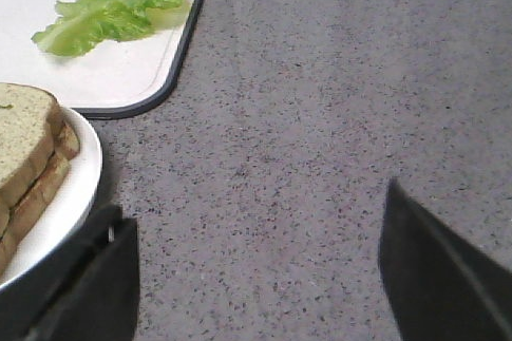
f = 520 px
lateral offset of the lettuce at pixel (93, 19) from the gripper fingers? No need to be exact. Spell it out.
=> Left: fifteen centimetres
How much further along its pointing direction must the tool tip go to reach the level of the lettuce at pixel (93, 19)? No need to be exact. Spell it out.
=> Thirty-nine centimetres
